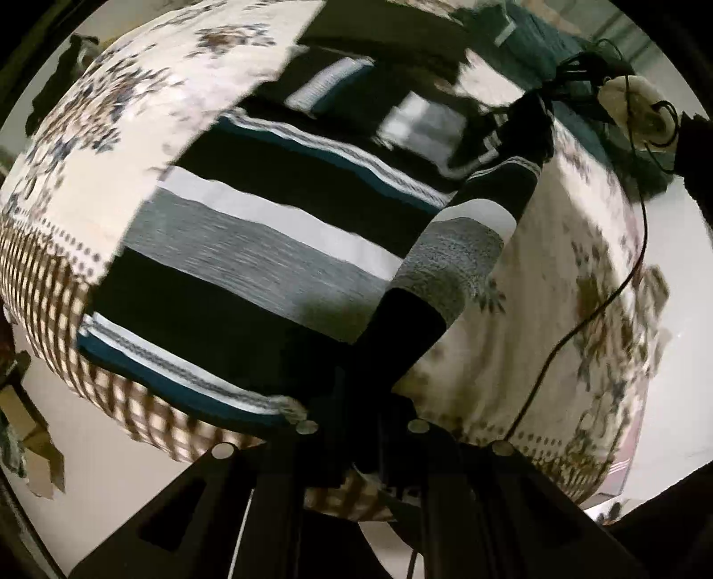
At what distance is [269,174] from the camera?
235 mm

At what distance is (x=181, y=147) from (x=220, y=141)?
67mm

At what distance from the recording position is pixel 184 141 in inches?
9.56

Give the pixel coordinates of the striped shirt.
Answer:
(250, 250)

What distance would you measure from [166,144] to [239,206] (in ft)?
0.596

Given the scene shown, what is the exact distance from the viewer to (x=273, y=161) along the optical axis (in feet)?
0.786

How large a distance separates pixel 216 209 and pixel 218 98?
0.229 meters

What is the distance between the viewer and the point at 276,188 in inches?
9.18

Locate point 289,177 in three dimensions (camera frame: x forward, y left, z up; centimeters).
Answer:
(23.9, 7.4, 12.4)

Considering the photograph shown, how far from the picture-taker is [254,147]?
0.786 ft

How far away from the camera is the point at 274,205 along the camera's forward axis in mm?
229

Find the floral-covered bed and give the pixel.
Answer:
(571, 267)

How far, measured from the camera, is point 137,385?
0.159 m

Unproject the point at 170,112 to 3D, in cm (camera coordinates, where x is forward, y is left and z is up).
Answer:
(24.5, 28.4, 27.8)

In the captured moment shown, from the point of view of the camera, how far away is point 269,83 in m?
0.267
